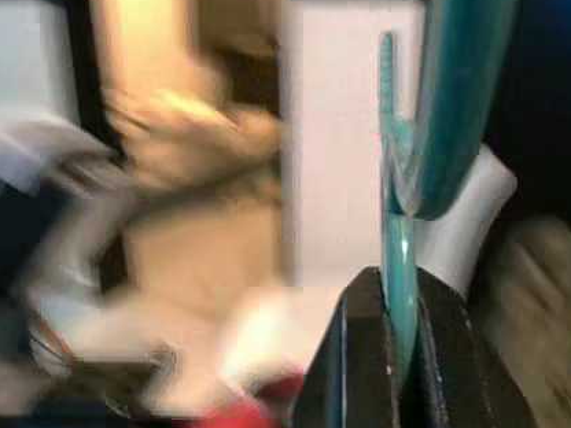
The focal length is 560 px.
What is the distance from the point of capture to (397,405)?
71 millimetres

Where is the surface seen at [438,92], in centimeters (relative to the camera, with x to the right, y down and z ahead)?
(1.7, -1.4, 6.1)

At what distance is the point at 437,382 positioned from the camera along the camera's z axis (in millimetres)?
70

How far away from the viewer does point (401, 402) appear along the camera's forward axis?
0.245 ft

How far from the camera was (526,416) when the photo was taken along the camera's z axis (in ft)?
0.225

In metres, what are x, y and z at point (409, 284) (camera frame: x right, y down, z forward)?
(0.019, 0.011, 0.083)

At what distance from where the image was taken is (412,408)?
74 mm

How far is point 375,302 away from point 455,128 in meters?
0.032

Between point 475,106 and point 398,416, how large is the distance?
4.1cm

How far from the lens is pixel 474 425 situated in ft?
0.215

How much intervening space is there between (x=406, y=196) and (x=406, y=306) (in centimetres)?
1.7

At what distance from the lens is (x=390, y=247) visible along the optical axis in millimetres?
88

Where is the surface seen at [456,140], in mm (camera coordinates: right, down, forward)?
(20, -9, 63)

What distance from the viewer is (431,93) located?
6.2 cm

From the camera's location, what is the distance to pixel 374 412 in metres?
0.070
